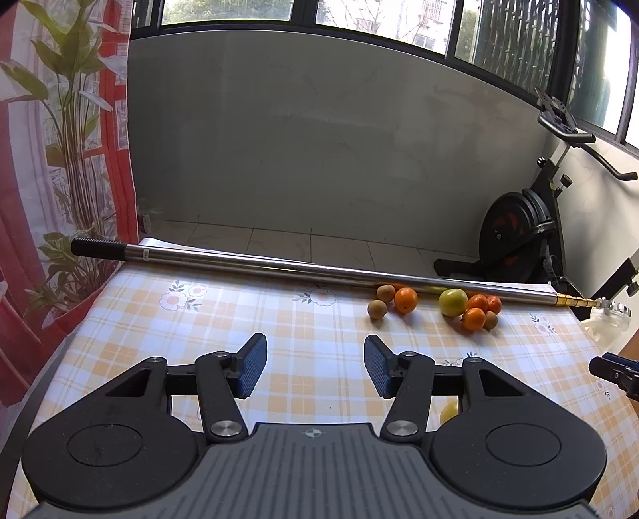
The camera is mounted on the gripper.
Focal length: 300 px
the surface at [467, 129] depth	1.182 metres
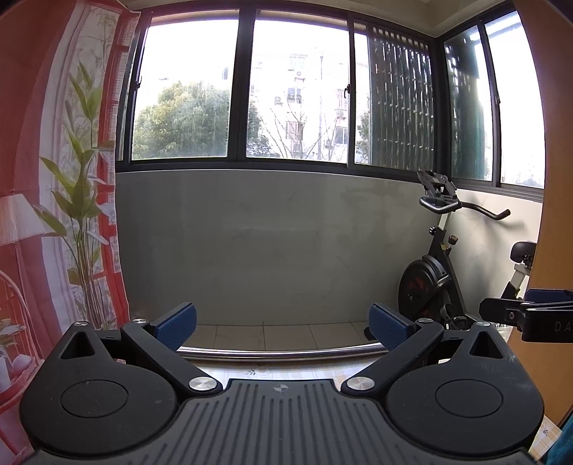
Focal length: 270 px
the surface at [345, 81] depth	1.531 metres
